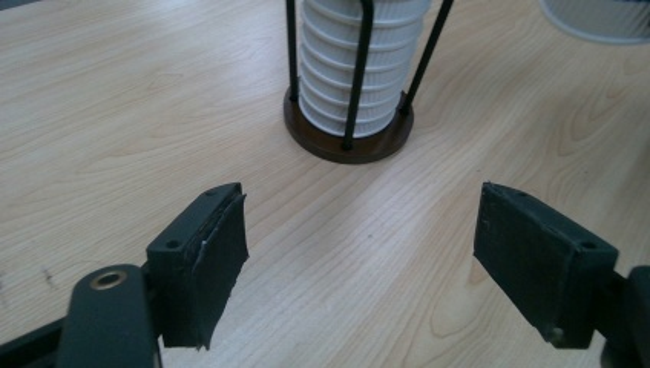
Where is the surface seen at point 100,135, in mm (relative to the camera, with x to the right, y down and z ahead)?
(-169, -36, 247)

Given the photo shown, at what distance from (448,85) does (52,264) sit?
1.103 ft

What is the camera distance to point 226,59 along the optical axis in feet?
1.019

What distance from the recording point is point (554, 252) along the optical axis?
7.0cm

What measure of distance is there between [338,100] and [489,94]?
177 mm

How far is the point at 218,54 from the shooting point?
31.4 cm

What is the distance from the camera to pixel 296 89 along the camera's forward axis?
0.860 feet

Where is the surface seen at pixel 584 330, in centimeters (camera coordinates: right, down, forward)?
(5.4, 3.1, 6.9)

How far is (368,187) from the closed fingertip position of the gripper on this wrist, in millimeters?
131

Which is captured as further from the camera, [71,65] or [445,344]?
[71,65]

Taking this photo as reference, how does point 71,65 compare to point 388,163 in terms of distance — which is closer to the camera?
point 388,163

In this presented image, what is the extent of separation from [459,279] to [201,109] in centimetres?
23.1

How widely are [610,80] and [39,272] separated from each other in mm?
515

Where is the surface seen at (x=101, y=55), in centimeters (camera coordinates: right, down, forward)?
(-20.3, -11.6, 29.9)

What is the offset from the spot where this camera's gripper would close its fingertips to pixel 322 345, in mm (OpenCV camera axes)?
(-11, 81, 67)

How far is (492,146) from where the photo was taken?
278mm

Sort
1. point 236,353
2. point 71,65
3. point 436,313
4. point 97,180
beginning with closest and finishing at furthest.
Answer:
point 236,353 → point 436,313 → point 97,180 → point 71,65

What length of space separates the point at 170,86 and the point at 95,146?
79mm

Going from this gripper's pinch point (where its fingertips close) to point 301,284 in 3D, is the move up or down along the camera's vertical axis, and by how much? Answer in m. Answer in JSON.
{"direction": "down", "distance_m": 0.053}

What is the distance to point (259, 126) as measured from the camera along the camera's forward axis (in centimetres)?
26.7

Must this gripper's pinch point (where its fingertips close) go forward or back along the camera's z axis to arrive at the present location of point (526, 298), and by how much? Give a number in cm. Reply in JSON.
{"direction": "back", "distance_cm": 3.4}

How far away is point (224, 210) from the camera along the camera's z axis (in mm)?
85

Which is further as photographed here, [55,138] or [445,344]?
[55,138]

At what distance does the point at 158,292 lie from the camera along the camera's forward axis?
6.6 cm

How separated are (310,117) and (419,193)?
100 millimetres

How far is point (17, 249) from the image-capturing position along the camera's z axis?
19.5 cm

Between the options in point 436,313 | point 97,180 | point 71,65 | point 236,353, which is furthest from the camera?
point 71,65
